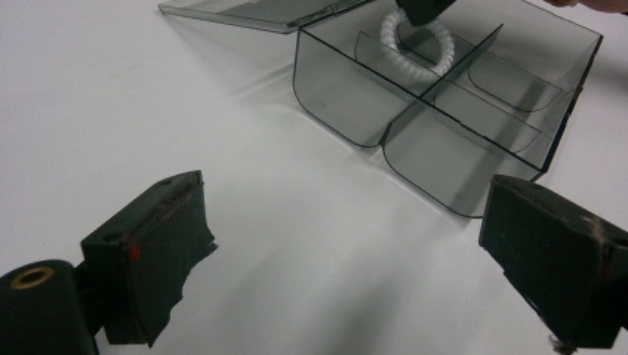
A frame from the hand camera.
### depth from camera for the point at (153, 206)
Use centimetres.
7.2cm

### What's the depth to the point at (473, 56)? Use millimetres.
230mm

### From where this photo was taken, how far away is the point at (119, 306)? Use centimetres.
6.1cm

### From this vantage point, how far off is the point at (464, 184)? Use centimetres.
14.2cm

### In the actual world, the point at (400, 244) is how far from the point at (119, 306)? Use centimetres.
11.0cm

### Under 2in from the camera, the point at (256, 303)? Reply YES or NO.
NO

